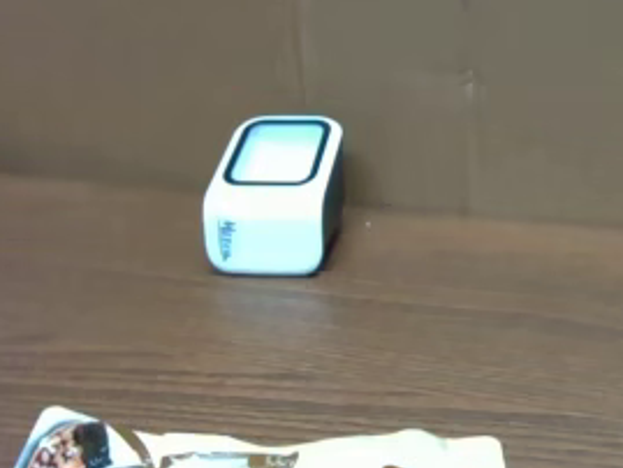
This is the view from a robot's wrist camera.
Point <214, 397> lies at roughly 0.44 m from the camera.
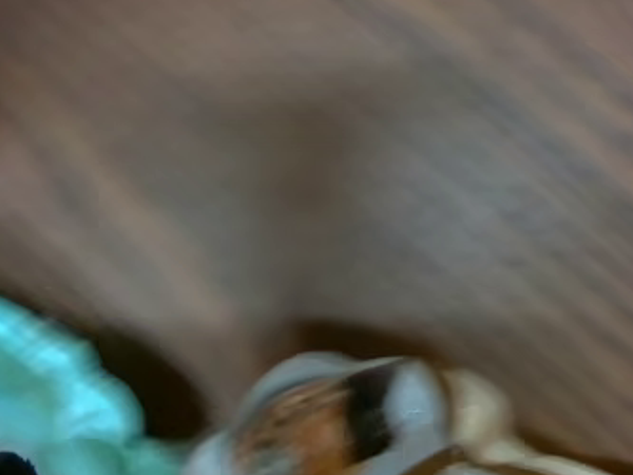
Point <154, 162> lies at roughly 0.15 m from the camera.
